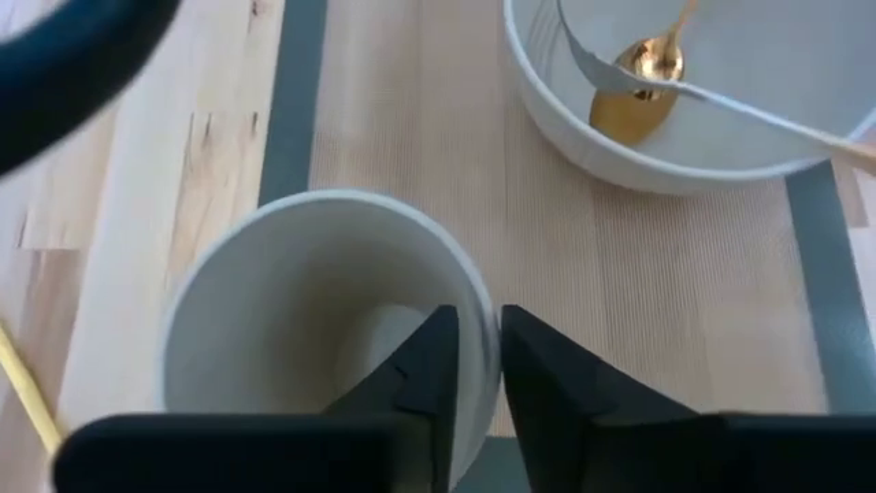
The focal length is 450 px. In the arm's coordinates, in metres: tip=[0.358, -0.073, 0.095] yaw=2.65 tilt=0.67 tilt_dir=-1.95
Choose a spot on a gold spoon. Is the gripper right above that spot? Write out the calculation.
Gold spoon: pixel (631, 115)
Spot straight below the gripper: (482, 328)
Offset right in the picture ≈ 0.072 m
Offset up in the picture ≈ 0.109 m
Picture right, in the arm's axes = (cos(yaw), sin(yaw)) = (cos(2.65), sin(2.65)) = (-0.882, 0.472)
Picture up, in the arm's axes = (-sin(yaw), cos(yaw)) = (-0.472, -0.882)
Move = offset right × picture right + offset up × picture up = 0.072 × (-0.882, 0.472) + 0.109 × (-0.472, -0.882) = (-0.115, -0.062) m
New position = tip + move = (0.358, -0.073) + (-0.115, -0.062) = (0.243, -0.135) m
Distance to move = √((-0.115)² + (-0.062)²) = 0.131 m
Lined up (within 0.02 m)? 0.131 ≥ 0.02, so no
